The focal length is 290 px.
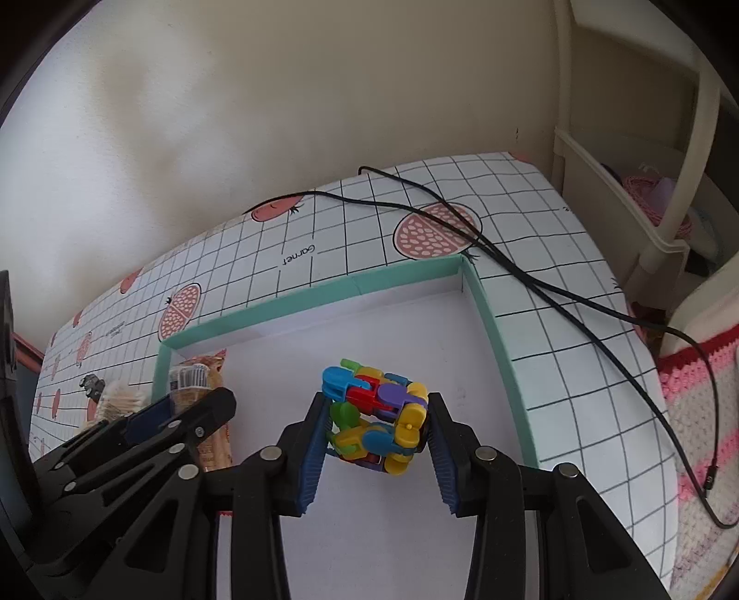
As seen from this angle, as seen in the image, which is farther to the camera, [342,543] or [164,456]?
[342,543]

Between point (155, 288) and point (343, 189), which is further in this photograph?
point (155, 288)

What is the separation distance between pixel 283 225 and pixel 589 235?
0.892 ft

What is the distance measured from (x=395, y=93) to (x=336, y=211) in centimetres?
16.4

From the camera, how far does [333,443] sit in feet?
0.343

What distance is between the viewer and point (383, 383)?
0.107 metres

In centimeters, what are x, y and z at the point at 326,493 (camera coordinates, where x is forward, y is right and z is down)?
(12.9, -2.5, 8.9)

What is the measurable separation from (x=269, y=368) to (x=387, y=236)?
12.9 cm

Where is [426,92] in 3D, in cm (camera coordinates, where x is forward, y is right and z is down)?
(23.6, 5.8, -26.0)

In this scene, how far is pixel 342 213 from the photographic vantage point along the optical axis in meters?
0.239

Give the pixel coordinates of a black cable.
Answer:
(554, 286)

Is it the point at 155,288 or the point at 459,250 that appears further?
the point at 155,288

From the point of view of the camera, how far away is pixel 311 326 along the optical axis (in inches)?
7.08

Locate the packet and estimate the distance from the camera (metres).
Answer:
(194, 379), 0.137 metres

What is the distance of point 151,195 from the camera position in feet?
0.974

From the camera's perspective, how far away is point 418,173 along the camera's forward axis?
242 millimetres

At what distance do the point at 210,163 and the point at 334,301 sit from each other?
29.7 cm

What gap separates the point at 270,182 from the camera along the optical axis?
12.82 inches

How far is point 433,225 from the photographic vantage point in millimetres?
206

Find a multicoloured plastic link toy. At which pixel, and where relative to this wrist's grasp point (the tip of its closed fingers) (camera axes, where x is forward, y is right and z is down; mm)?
(377,416), offset (-26, 0, -2)
